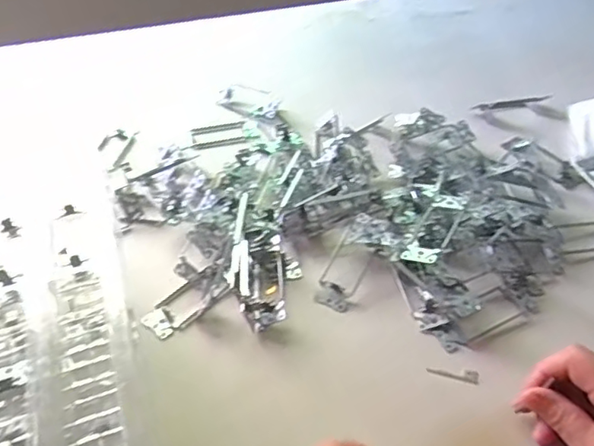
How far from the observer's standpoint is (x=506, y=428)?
0.456 metres

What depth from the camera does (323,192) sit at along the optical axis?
2.096 feet

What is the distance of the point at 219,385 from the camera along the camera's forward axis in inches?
20.06

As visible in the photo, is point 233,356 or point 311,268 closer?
point 233,356

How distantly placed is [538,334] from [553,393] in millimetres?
110

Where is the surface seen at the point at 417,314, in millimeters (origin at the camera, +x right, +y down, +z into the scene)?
(111, 85, 537)

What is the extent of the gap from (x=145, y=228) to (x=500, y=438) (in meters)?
0.409

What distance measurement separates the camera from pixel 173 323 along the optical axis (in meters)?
0.540

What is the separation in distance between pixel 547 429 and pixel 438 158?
33.6cm

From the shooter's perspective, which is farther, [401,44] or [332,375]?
[401,44]

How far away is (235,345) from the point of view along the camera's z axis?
1.737 feet

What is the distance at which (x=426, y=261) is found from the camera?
1.798ft

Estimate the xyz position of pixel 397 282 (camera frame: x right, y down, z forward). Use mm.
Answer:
(96, 57, 559)

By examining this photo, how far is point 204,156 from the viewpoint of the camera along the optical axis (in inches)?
27.11

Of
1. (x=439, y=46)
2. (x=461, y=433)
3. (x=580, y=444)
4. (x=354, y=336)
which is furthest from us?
(x=439, y=46)

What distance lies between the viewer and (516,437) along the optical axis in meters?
0.448

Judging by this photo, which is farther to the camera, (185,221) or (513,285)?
(185,221)

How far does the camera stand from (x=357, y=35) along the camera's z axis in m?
0.995

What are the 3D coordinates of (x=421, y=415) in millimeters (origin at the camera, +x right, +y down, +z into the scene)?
(102, 158, 477)

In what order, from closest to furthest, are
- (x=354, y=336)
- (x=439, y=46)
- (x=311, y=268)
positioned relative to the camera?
(x=354, y=336) < (x=311, y=268) < (x=439, y=46)

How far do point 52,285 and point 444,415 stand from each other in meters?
0.325

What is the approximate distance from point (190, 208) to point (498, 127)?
1.331 ft

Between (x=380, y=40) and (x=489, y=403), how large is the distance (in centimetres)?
68.6
